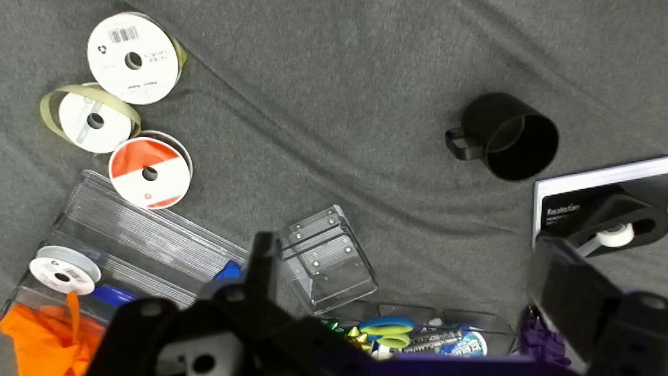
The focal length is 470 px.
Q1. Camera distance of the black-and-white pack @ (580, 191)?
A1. 68.9 cm

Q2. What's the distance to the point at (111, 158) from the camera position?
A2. 58.5 cm

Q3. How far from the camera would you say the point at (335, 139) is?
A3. 62.6 cm

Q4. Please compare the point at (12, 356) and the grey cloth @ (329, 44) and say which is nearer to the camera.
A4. the grey cloth @ (329, 44)

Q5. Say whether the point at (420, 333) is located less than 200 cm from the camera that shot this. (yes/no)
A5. yes

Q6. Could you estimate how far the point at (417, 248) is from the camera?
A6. 71.9 cm

